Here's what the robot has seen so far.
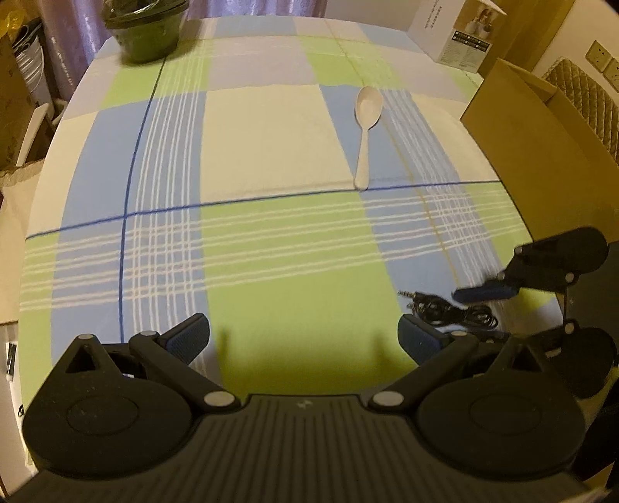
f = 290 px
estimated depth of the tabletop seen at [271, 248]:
22.8 centimetres
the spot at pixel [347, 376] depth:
19.3 centimetres
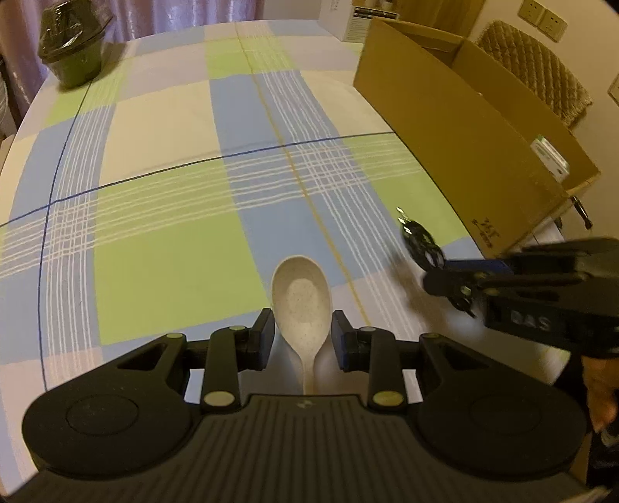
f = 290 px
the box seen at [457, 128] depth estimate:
25.7 centimetres
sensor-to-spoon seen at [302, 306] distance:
15.8 centimetres
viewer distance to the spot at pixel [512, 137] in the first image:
28.5 centimetres
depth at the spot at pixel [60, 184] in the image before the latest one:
21.5 centimetres
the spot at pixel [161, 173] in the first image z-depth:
24.1 centimetres
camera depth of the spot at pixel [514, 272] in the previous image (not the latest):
19.4 centimetres
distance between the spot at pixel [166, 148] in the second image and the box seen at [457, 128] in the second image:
31.8 centimetres
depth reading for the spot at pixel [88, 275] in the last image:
20.6 centimetres
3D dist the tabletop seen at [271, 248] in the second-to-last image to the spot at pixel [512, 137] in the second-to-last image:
33.3 centimetres
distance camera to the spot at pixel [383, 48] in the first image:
43.5 centimetres
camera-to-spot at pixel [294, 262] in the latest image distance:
16.0 centimetres
